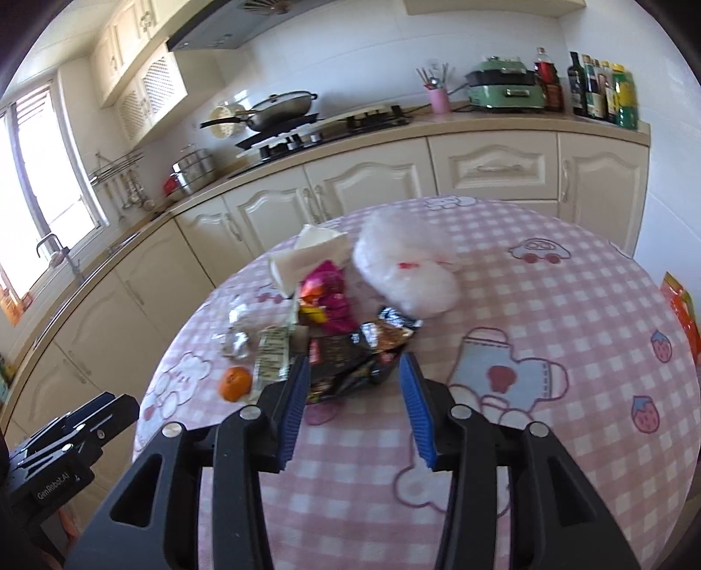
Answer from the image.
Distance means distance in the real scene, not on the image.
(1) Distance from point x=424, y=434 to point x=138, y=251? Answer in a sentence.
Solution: Taking depth into account, point x=138, y=251 and point x=424, y=434 are 133.7 centimetres apart.
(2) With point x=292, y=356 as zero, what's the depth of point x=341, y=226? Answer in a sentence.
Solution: From the viewpoint, point x=341, y=226 is farther than point x=292, y=356 by approximately 18.6 centimetres.
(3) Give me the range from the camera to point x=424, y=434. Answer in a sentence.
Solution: Point x=424, y=434 sits 7.7 centimetres from the camera.
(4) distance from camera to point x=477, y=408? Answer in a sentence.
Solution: The estimated depth of point x=477, y=408 from the camera is 14.3 centimetres.
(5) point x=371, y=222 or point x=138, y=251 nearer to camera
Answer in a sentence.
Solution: For point x=371, y=222 versus point x=138, y=251, closer to the camera is point x=371, y=222.
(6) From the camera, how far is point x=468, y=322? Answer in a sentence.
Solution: Point x=468, y=322 has a depth from the camera of 19.7 centimetres.
